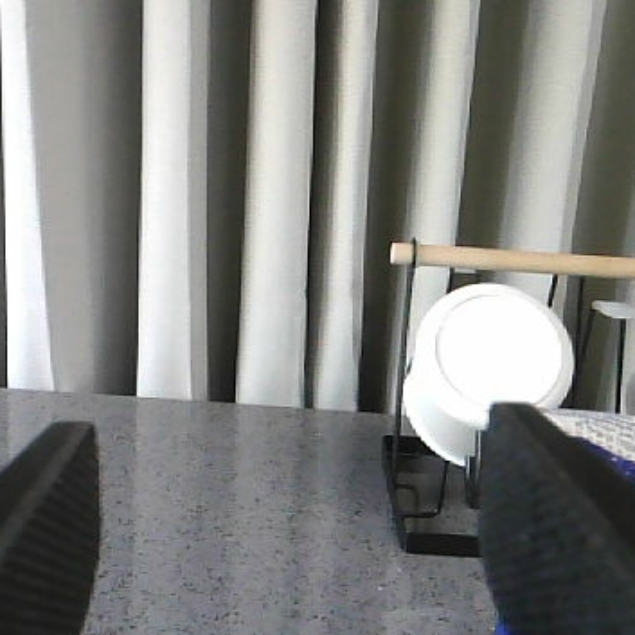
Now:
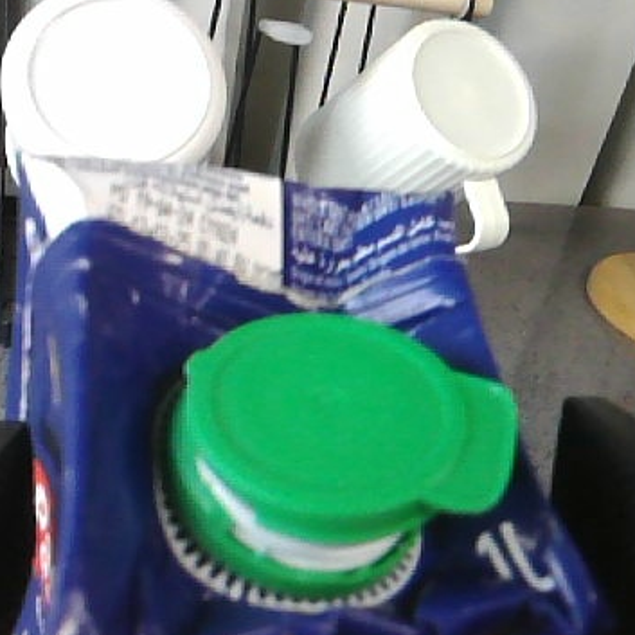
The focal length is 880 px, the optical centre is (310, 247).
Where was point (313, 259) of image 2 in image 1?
out of view
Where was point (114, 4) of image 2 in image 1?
[492, 298]
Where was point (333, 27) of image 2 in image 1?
out of view
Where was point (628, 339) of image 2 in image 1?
out of view
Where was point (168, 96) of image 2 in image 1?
[531, 361]
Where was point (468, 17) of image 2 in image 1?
out of view
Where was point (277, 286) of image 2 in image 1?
out of view
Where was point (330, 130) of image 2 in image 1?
out of view
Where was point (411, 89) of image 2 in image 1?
out of view
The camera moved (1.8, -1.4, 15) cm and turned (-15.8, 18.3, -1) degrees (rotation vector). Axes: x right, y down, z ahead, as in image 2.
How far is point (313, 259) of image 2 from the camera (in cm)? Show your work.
Same point in image 1: out of view, so can't triangulate
Depth by eye ~ 12.9 cm
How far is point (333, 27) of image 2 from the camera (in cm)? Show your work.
Same point in image 1: out of view, so can't triangulate
Depth by eye ~ 47.7 cm
